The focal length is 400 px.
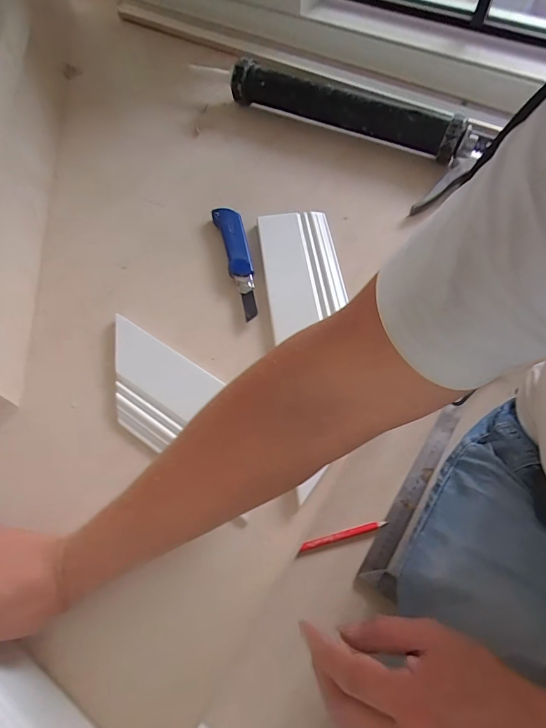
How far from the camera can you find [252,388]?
28.6 centimetres

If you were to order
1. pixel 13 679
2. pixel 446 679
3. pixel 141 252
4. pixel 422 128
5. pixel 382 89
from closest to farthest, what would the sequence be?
1. pixel 446 679
2. pixel 13 679
3. pixel 141 252
4. pixel 422 128
5. pixel 382 89

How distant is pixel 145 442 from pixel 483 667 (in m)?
0.33

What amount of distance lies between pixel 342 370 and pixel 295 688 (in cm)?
42.2

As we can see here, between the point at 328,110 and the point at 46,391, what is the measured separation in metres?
0.58

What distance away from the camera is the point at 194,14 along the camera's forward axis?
0.86m

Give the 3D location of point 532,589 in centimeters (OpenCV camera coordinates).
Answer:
(23.1, 20.0, 36.3)

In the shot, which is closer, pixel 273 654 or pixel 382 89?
pixel 273 654

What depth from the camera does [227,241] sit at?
21.55 inches

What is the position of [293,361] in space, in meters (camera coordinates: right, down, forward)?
(0.015, -0.002, 0.284)

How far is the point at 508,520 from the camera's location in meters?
0.39

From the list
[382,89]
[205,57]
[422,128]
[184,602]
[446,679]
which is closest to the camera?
[446,679]

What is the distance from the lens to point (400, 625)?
297 millimetres

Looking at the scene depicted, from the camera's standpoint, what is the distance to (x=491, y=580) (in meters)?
0.37

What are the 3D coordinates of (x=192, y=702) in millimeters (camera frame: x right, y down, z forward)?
(-66, 276, 332)

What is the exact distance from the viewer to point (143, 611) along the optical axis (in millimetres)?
350

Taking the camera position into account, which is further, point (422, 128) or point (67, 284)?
point (422, 128)

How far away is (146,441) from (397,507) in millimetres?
351

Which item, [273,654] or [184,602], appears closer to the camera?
[184,602]

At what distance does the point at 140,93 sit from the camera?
78.2 cm

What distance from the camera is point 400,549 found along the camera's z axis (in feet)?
1.73

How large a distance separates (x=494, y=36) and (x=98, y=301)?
82.3 cm

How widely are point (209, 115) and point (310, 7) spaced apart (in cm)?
33.2
